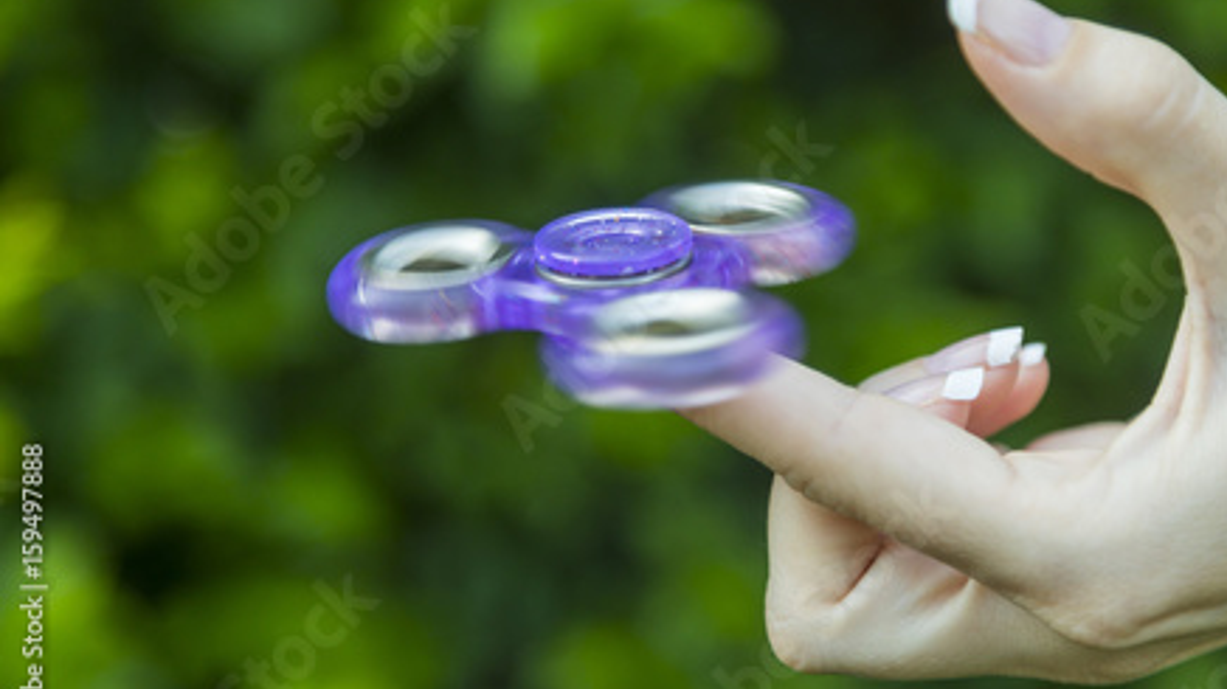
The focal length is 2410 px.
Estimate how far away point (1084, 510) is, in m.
0.33
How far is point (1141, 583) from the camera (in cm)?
33.0
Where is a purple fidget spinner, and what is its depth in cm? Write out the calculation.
Position in the image: (609, 288)
Edge pixels: (327, 299), (845, 254)
Size in pixels = √((845 − 327)² + (299 − 254)²) = 520 px
True size ≈ 7.0 cm
Distance = focal length × true size ÷ size in pixels = 2410 × 7.0 ÷ 520 = 32.4 cm
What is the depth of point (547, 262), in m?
0.33
